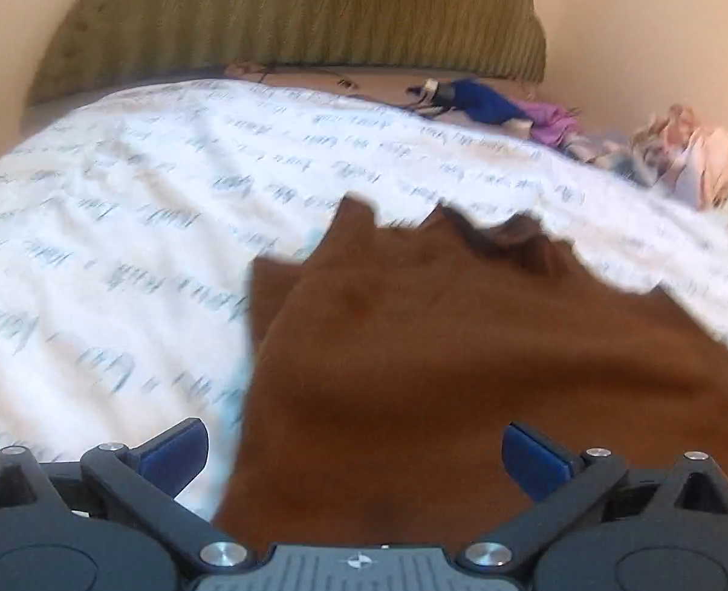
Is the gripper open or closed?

The gripper is open.

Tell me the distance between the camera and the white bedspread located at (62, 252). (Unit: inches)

9.2 inches

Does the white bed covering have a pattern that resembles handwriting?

Yes, it does.

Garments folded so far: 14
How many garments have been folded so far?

So far, 14 garments have been folded.

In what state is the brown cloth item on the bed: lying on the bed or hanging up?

The brown cloth item is lying spread out on the bed.

